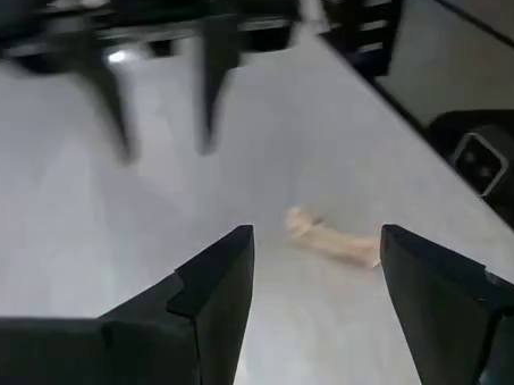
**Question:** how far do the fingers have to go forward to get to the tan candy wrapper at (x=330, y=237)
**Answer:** The tan candy wrapper at (x=330, y=237): 15.9 cm.

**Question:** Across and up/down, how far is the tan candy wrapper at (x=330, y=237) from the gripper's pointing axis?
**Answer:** Go 2.5 cm right and 8.1 cm down.

